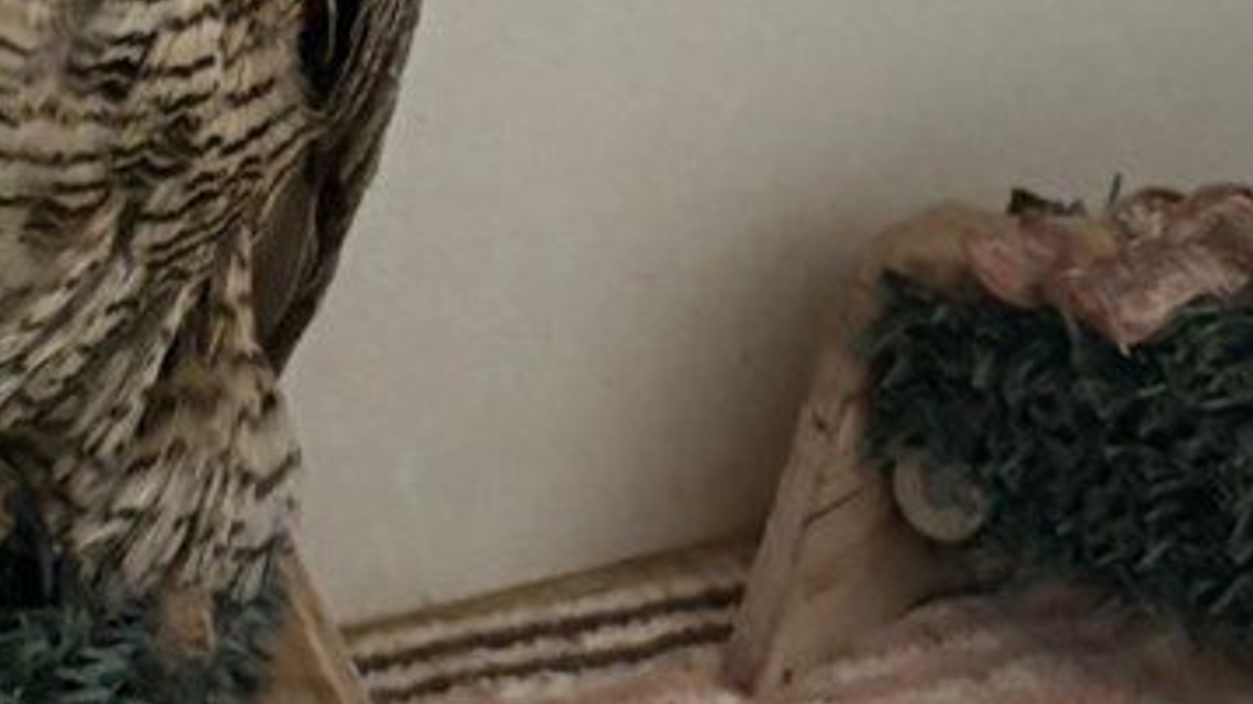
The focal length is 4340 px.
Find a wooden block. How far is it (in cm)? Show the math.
Position in the image: (831, 541)
Opposite edges: (792, 684), (855, 320)
Span in pixels = sqrt((855 - 792)^2 + (684 - 320)^2) = 369 px
Real span ≈ 10.2 cm
Depth = focal length * real span / span in pixels = 4340 * 10.2 / 369 = 120.0 cm
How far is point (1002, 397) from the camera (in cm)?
117.0
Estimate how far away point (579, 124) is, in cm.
123.2
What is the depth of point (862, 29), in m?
1.276
